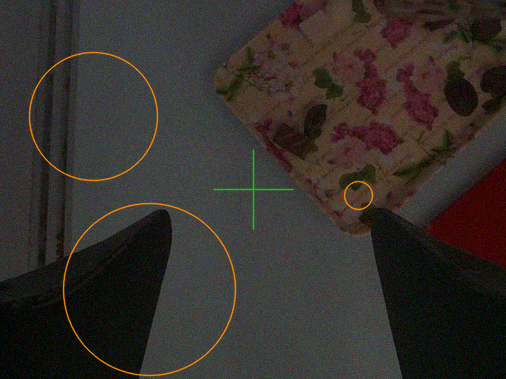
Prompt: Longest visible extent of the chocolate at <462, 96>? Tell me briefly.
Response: 36 millimeters or so.

